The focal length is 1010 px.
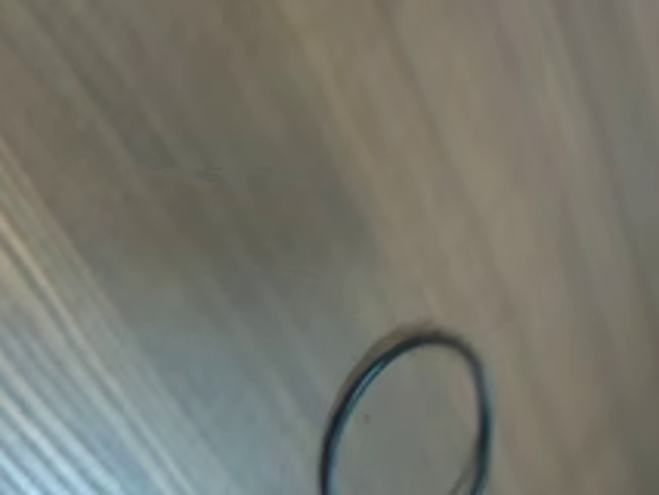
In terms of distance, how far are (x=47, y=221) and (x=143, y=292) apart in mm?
53

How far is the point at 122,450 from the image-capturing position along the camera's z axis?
1.304ft

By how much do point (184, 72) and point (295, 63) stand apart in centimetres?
5.6

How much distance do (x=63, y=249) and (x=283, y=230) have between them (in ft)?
0.35

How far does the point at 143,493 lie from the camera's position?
1.345 ft

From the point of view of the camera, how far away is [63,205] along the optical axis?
0.36 metres

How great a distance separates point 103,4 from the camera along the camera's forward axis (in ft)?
1.16

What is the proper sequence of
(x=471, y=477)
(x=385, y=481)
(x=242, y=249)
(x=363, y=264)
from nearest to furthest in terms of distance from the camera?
(x=242, y=249)
(x=363, y=264)
(x=385, y=481)
(x=471, y=477)

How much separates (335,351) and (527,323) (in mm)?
146

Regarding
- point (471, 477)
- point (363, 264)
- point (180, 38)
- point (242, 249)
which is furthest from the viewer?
point (471, 477)

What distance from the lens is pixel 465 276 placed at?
530 mm

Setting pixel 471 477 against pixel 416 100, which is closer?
pixel 416 100

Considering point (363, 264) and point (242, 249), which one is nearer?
point (242, 249)

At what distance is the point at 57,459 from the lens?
376 millimetres

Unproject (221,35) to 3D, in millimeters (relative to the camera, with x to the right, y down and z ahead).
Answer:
(-43, -81, 392)

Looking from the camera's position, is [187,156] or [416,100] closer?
[187,156]

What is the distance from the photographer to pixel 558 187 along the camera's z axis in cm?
56.9

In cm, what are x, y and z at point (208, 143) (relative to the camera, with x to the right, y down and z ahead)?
(-4.9, -4.1, 39.8)

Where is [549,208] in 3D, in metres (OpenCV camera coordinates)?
(0.112, -0.019, 0.568)

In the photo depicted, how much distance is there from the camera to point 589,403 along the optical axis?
64.1 centimetres

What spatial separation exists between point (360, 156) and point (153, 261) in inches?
4.55

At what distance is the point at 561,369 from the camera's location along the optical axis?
61.1 cm

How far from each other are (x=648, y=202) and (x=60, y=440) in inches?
15.65
